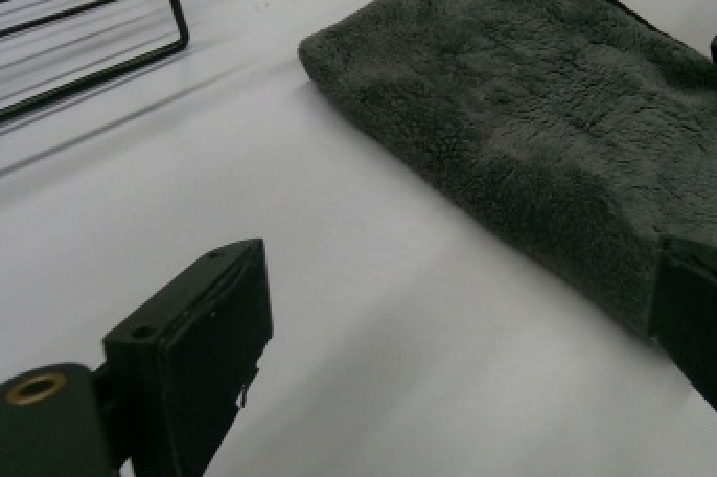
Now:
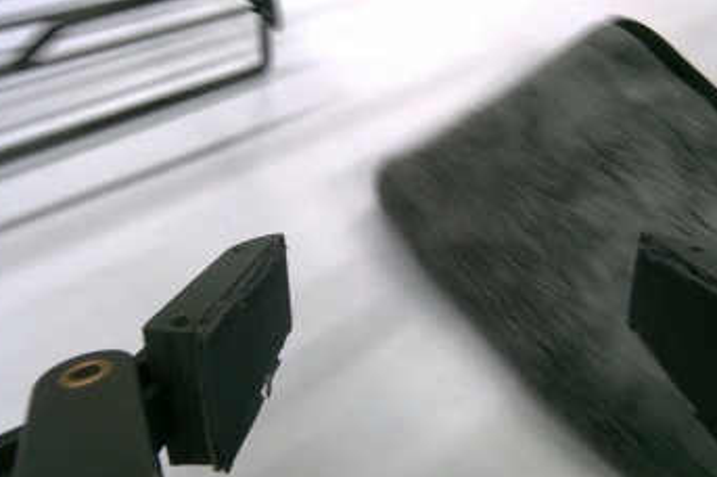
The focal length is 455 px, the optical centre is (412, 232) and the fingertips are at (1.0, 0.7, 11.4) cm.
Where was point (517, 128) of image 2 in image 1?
[413, 7]
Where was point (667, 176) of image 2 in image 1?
[544, 38]
